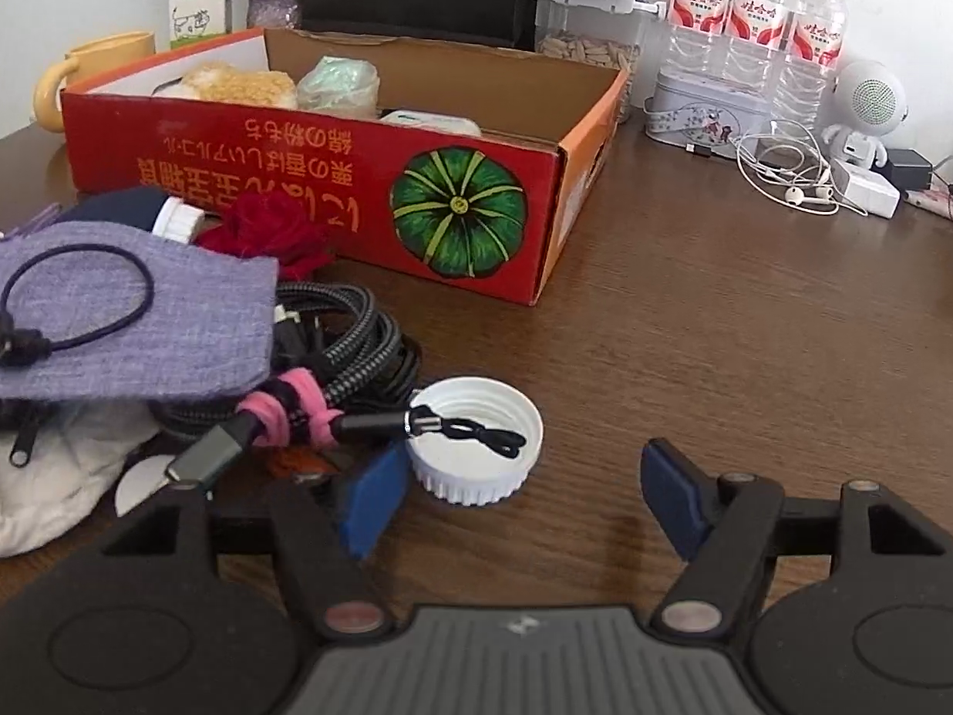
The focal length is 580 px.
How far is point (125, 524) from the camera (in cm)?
6.8
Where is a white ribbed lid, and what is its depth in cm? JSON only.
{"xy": [179, 220], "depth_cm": 20.3}
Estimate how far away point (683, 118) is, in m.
0.480
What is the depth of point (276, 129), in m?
0.229
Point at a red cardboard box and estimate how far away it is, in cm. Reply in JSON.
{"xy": [479, 214], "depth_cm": 22.9}
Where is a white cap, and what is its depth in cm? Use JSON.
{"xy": [457, 471], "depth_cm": 14.0}
